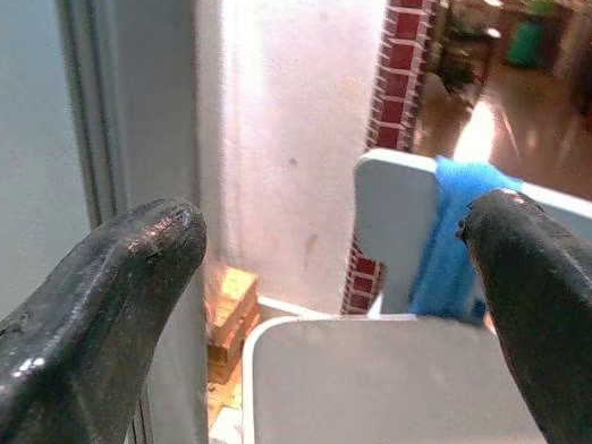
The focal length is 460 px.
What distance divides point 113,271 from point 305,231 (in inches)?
39.37

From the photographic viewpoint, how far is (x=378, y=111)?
0.871m

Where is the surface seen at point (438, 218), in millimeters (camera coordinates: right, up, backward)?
(197, 6, -638)

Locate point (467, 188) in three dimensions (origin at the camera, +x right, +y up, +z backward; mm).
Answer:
(224, 44, -598)

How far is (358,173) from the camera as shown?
0.693 m

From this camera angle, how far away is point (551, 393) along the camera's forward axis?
0.075 metres

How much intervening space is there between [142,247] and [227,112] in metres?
0.953

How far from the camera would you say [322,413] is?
0.542 metres

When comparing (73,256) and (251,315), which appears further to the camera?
(251,315)

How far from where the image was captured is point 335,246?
1059 millimetres

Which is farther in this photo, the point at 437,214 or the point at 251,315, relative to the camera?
the point at 251,315

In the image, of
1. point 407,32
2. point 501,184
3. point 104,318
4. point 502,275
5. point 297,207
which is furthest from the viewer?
point 297,207

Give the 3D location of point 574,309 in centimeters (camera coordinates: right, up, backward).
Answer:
(4.1, -1.3, -6.8)

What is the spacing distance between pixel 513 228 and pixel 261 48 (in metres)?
0.897

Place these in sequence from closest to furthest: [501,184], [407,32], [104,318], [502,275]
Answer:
[104,318] → [502,275] → [501,184] → [407,32]

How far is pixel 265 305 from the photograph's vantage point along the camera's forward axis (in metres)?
1.178

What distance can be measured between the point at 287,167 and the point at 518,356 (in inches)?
36.84

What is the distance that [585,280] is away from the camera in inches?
2.68

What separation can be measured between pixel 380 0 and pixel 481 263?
2.713 feet

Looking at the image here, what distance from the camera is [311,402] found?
555 mm

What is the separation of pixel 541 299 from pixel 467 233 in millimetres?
33

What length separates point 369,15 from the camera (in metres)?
0.820

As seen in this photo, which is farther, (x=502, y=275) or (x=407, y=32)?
(x=407, y=32)
